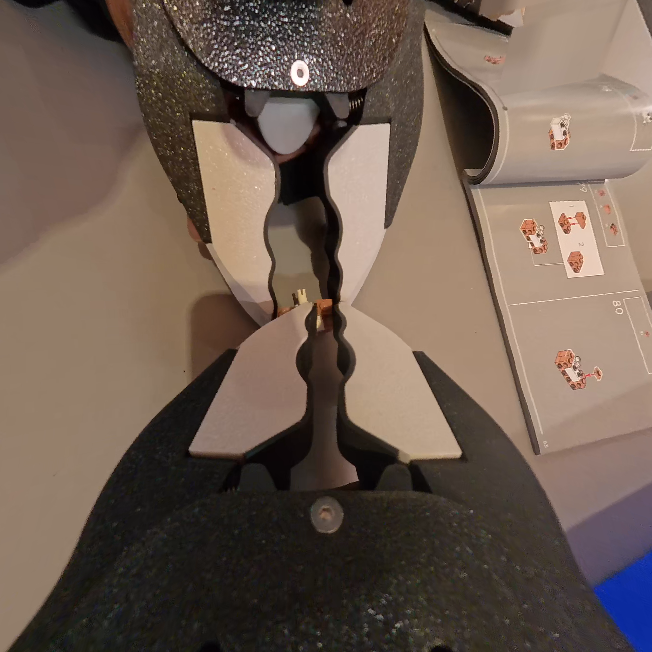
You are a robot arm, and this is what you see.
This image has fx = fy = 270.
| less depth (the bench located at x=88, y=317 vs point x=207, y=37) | point x=207, y=37 |
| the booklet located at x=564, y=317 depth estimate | 0.190 m |
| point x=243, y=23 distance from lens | 0.078 m |
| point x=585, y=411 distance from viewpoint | 0.179 m |
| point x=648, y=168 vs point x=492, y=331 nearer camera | point x=492, y=331 |
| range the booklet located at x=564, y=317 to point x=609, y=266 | 0.063 m |
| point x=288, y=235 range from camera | 0.171 m |
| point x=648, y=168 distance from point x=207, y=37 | 0.353 m |
